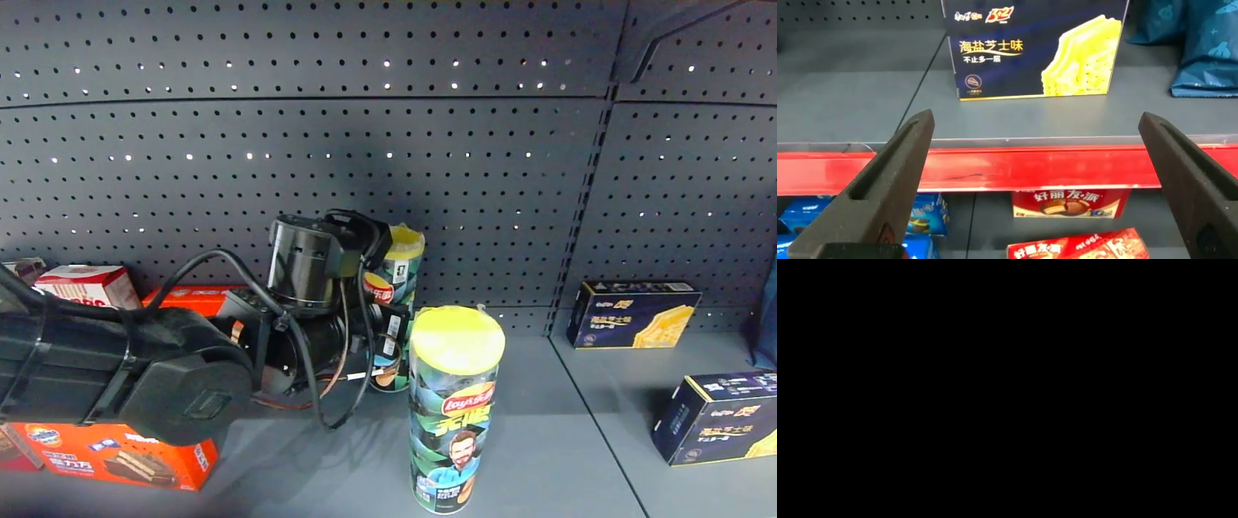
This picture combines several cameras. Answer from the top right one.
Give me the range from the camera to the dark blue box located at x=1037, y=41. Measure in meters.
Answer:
The dark blue box located at x=1037, y=41 sits about 0.273 meters away.
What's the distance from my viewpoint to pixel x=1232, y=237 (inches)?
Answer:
Around 2.6 inches.
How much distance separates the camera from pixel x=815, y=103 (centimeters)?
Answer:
I'd estimate 30.0 centimeters.
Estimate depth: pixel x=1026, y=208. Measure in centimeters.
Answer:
64.1 centimeters or so.
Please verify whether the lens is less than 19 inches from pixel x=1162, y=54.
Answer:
yes
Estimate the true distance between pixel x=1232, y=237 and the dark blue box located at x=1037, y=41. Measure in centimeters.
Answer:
My estimate is 23.9 centimeters.
